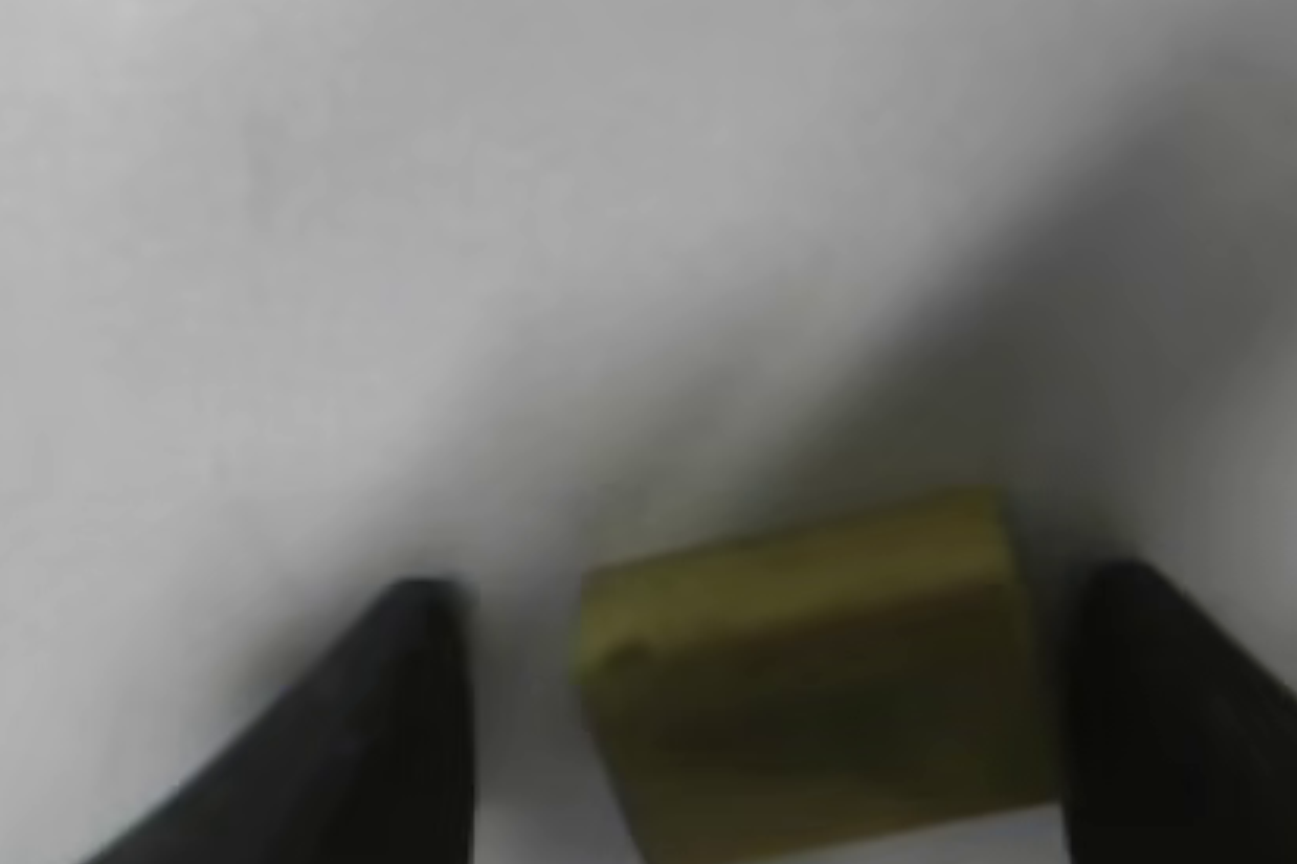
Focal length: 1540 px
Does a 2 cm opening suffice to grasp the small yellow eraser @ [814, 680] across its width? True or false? false
